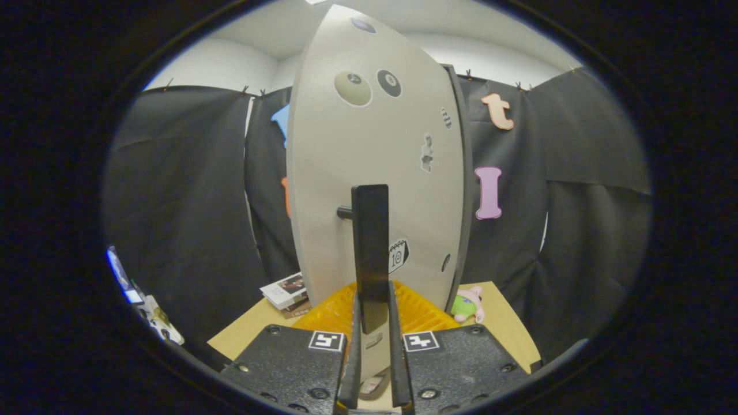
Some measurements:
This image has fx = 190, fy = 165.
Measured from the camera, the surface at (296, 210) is 11 cm away.
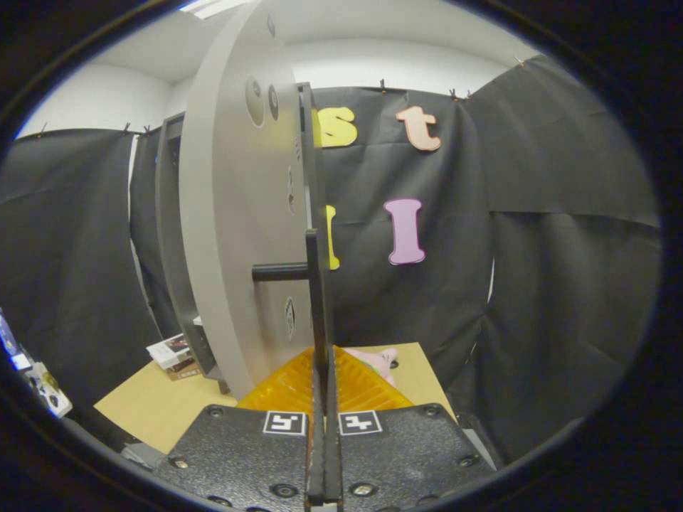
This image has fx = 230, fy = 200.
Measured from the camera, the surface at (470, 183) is 88 cm away.
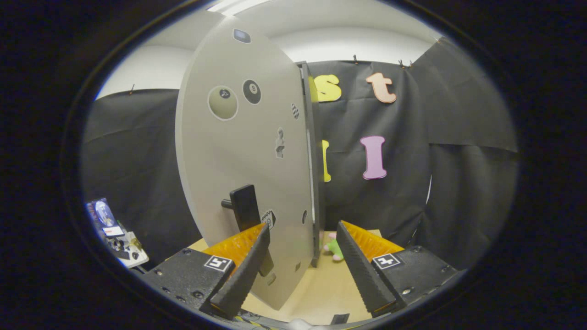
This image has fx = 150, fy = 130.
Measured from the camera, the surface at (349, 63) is 78 cm away.
